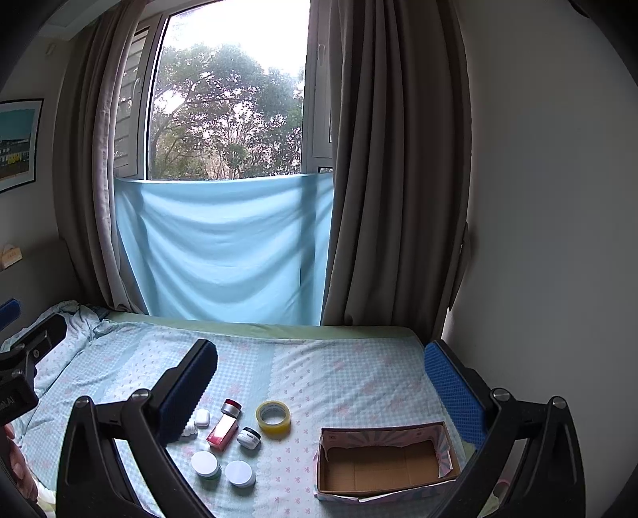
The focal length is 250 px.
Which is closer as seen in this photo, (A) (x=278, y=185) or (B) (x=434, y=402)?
(B) (x=434, y=402)

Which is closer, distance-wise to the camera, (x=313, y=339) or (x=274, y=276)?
(x=313, y=339)

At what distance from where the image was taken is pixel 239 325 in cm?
100.8

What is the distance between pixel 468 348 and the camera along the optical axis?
0.817 metres

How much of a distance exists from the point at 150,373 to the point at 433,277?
1.177 metres

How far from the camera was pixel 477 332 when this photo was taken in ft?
2.515

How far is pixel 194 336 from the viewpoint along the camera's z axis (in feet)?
2.949

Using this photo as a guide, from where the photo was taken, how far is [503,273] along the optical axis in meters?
0.638

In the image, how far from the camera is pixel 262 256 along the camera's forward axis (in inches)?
45.17

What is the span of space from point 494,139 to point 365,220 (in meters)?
0.587

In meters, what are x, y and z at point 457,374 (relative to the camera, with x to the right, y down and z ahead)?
(0.054, 0.040, 0.080)

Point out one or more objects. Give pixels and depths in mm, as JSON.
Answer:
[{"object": "carton", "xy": [383, 458], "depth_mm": 478}]

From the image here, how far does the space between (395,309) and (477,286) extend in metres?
0.393

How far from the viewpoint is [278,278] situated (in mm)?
1192

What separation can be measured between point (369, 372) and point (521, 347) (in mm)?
521

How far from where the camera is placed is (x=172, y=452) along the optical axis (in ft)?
1.433

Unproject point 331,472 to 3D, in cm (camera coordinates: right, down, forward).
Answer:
(2.8, 48.6, 45.0)

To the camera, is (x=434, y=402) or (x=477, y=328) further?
(x=477, y=328)
